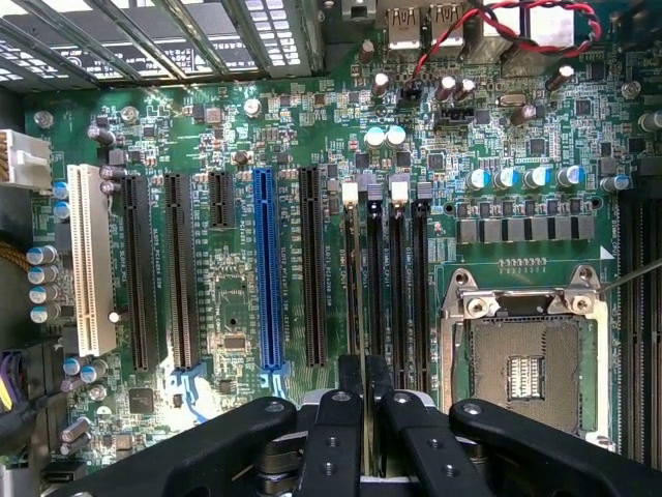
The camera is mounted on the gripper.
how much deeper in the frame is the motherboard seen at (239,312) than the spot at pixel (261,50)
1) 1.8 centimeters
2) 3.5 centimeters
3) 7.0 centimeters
2
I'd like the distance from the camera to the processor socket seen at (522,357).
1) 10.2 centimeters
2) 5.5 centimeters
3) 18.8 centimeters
3
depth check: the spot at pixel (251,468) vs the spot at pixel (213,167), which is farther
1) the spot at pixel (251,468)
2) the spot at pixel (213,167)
2
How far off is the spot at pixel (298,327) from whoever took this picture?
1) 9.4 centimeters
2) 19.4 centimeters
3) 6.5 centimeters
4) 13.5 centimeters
2
